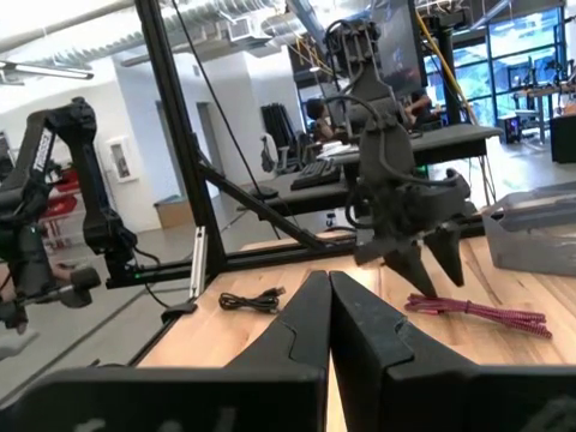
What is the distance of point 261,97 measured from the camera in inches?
212.77

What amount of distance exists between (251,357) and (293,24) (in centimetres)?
560.3

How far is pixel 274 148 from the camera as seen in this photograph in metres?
5.267

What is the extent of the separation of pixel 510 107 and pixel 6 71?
6.294m

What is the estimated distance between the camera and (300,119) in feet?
17.894

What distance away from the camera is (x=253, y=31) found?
16.608ft

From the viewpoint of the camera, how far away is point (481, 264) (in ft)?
1.935

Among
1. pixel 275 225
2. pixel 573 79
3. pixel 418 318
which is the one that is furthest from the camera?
pixel 573 79

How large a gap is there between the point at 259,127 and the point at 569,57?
3.859m

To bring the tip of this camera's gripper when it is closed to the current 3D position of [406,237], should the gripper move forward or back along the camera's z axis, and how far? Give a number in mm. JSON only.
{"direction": "forward", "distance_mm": 357}

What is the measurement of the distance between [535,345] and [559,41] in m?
5.598

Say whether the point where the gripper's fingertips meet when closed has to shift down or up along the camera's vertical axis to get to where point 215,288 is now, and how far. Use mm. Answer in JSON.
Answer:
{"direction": "down", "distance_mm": 119}

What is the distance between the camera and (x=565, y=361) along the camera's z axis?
1.164ft

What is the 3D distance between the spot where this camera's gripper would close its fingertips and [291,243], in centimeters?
77.0

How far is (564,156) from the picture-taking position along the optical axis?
4498 mm

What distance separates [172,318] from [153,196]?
16.388 feet

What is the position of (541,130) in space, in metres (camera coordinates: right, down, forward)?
(3.231, -1.093, 4.866)

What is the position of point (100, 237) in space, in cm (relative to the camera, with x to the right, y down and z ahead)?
(-40.0, 4.5, 83.2)

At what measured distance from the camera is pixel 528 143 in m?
5.094

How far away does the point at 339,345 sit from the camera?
8.7 centimetres

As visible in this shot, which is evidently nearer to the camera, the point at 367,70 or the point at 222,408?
the point at 222,408

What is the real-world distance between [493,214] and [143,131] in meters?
5.418

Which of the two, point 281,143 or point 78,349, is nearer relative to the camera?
point 78,349

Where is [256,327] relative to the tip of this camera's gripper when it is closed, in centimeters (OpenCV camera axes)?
(-5.8, 14.0, 45.0)

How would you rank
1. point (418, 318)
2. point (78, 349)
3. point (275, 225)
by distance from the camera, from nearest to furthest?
1. point (418, 318)
2. point (275, 225)
3. point (78, 349)

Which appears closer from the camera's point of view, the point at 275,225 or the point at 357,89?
the point at 357,89

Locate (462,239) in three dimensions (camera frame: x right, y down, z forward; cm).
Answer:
(32.0, 4.3, 70.5)
